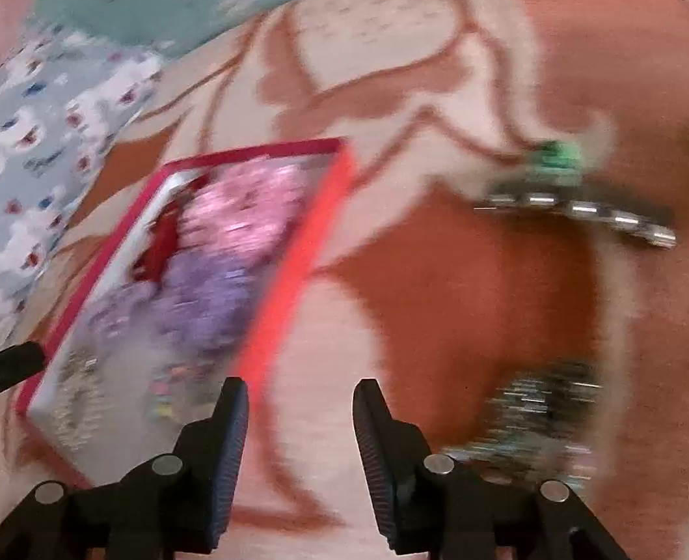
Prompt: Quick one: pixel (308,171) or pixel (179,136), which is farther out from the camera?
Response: pixel (179,136)

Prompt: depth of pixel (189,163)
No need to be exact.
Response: ~361 mm

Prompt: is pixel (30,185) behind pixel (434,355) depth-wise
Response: yes

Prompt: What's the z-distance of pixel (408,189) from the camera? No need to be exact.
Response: ~272 mm

